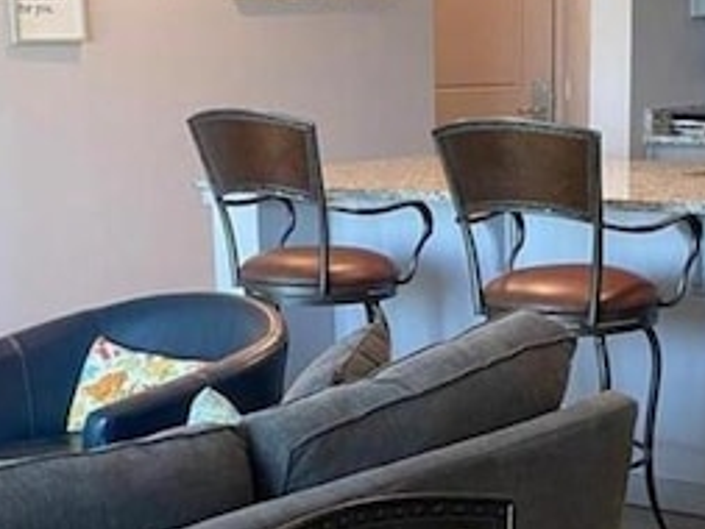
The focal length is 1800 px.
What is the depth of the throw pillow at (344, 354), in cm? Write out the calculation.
Edges: (283, 401), (390, 334)
Physical size ~ 21.4 cm
Apparent size = sqrt((390 - 283)**2 + (401 - 334)**2) = 126 px
Distance from the camera = focal length * physical size / apparent size = 1800 * 21.4 / 126 = 305.7 cm
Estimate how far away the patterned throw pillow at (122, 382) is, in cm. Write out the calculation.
Edges: (67, 432), (201, 361)
Physical size ~ 33.7 cm
Apparent size = sqrt((201 - 67)**2 + (432 - 361)**2) = 152 px
Distance from the camera = focal length * physical size / apparent size = 1800 * 33.7 / 152 = 399.1 cm
